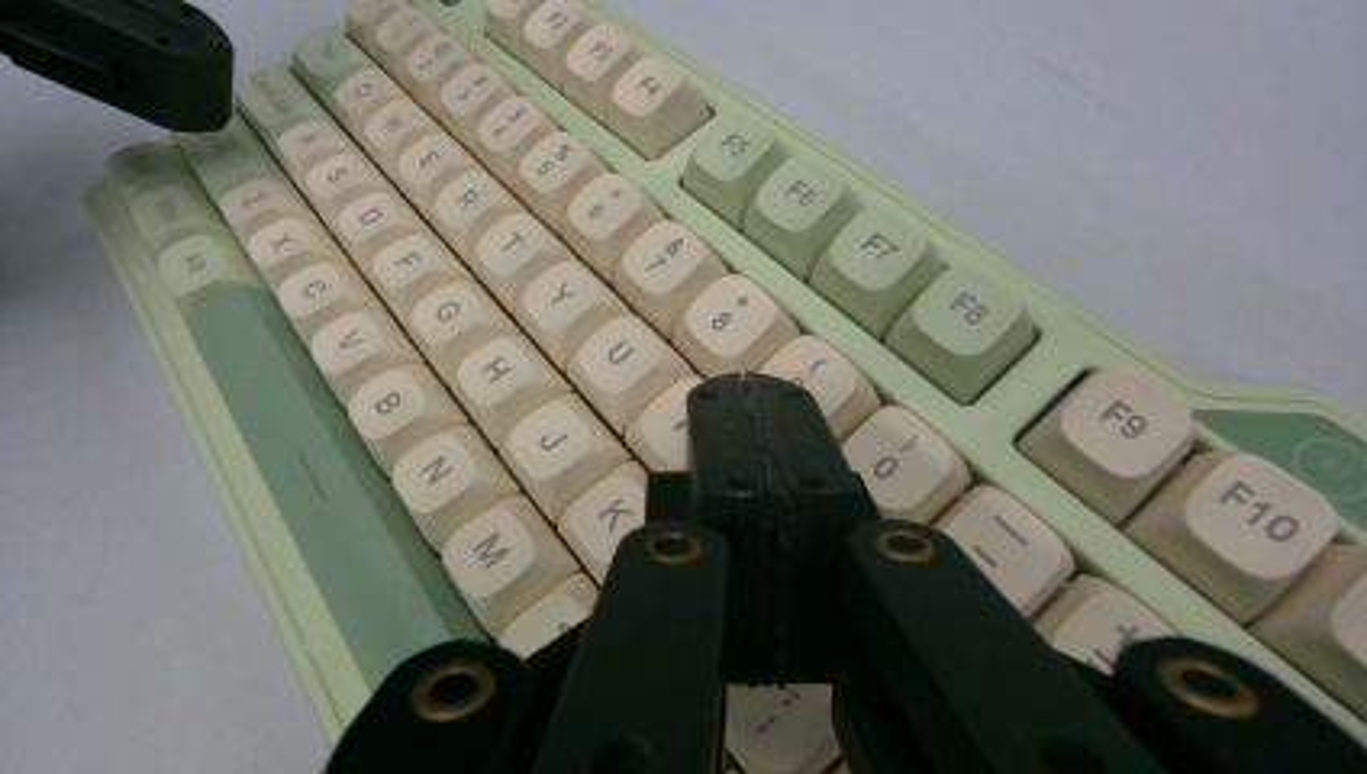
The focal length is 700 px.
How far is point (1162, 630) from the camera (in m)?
0.09
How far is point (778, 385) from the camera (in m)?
0.11
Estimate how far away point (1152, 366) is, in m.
0.11
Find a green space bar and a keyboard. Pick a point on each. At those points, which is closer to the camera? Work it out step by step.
Green space bar: at (382, 582), depth ≈ 11.6 cm
Keyboard: at (494, 233), depth ≈ 14.8 cm
Depths: 11.6 < 14.8
Closer: green space bar
